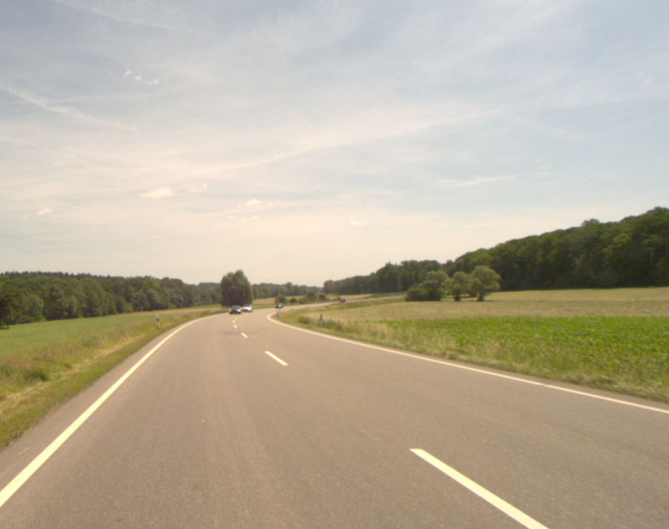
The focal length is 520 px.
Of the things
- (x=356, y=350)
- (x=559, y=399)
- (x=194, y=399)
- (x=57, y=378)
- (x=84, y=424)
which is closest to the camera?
(x=84, y=424)

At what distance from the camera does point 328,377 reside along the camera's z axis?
39.1ft

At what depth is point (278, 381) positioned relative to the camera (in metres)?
11.4

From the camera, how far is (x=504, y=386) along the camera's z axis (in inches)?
441

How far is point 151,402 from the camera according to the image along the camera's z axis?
27.7 ft

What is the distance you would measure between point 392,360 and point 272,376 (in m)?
4.69

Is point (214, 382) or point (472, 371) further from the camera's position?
point (472, 371)

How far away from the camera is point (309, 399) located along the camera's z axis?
30.1 ft

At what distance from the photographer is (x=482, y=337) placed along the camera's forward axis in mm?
35641

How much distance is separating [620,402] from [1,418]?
9912 millimetres

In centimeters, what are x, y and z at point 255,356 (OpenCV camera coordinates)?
(-259, 291, 1649)

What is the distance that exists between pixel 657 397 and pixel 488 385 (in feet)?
8.23

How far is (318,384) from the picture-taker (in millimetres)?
10970

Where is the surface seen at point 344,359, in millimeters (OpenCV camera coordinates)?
(156, 2802, 15996)

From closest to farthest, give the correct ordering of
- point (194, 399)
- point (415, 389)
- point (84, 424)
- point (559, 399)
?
point (84, 424) → point (194, 399) → point (559, 399) → point (415, 389)

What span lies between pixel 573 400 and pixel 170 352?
1217cm

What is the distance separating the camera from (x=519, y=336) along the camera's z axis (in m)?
35.3

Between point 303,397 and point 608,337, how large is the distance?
29254 mm

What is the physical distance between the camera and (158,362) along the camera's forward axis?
1443 cm

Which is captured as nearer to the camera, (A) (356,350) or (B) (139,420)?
(B) (139,420)

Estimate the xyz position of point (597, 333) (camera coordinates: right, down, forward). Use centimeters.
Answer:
(1473, 423, 3600)

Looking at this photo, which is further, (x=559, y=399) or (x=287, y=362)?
(x=287, y=362)

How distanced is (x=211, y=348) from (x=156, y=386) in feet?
31.3
